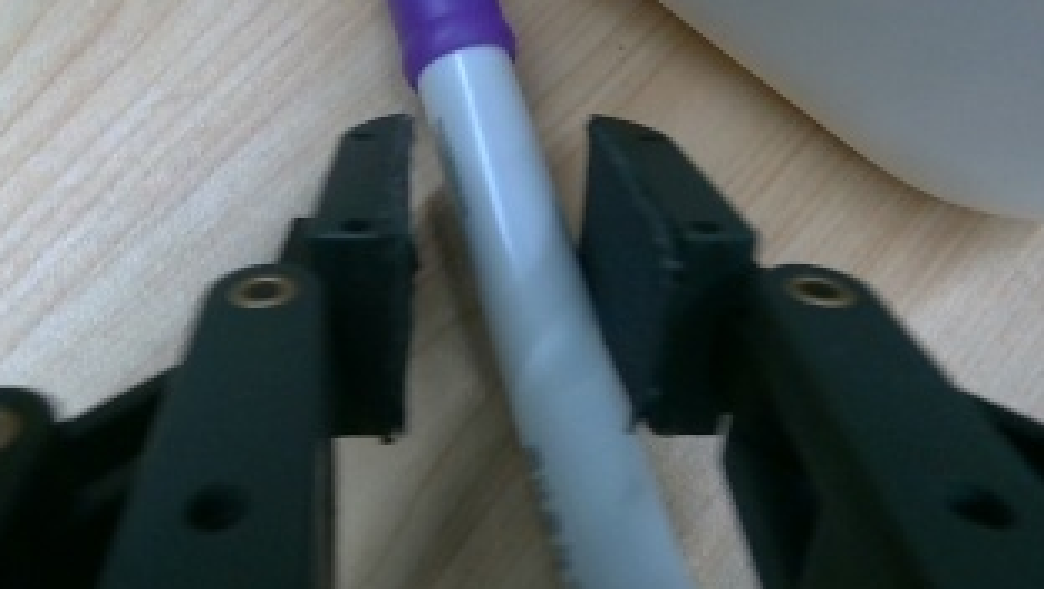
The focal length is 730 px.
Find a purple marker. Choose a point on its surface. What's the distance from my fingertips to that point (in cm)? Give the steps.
Where the fingertips would meet: at (487, 175), depth ≈ 10.8 cm
Purple marker: at (614, 540), depth ≈ 7.9 cm
Ahead = object depth - fingertip depth = 7.9 - 10.8 = -2.9 cm
Right of the fingertips ≈ 1.3 cm
Down from the fingertips ≈ 4.1 cm
Total distance = √(ahead² + right² + down²) = √((-2.9)² + 1.3² + 4.1²) = 5.2 cm
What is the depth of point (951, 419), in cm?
5.7
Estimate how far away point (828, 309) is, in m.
0.070
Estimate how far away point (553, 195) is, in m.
0.094
